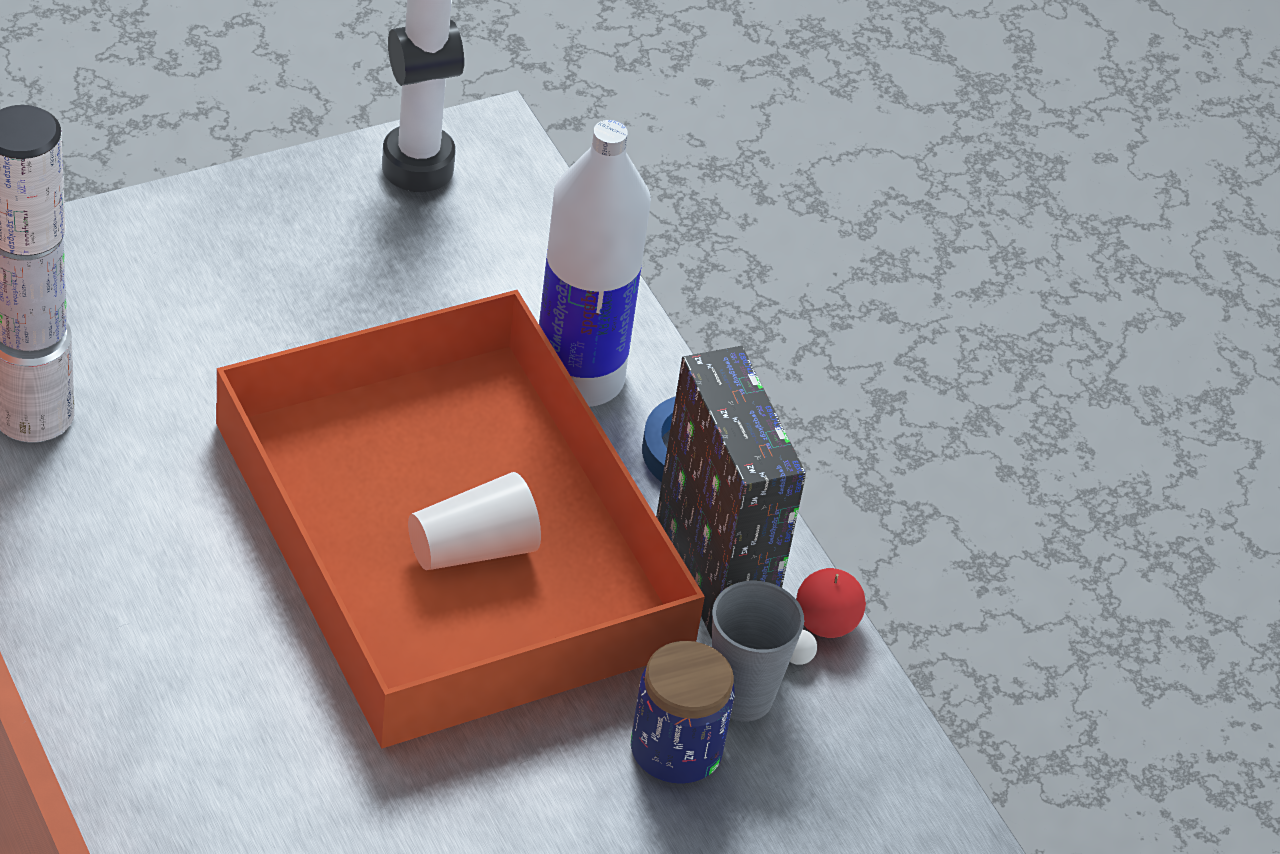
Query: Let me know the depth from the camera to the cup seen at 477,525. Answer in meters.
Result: 2.82
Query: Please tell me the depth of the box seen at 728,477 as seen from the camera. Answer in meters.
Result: 2.71
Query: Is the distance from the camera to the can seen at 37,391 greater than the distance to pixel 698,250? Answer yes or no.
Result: No
